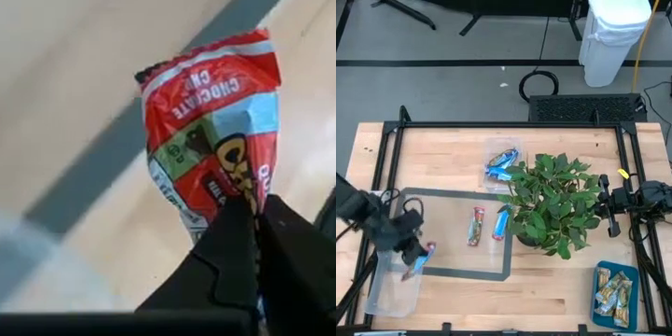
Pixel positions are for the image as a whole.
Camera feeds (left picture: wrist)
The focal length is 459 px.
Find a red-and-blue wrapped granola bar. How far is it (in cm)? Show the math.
Position in the image: (213, 129)
Edge pixels: (193, 49), (238, 194)
Size in pixels = √((238 - 193)² + (194 - 49)²) = 152 px
True size ≈ 3.7 cm
Depth = focal length × true size / size in pixels = 459 × 3.7 / 152 = 11.2 cm
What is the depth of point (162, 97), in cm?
11.0
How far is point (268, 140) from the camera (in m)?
0.105
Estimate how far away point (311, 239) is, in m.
0.081
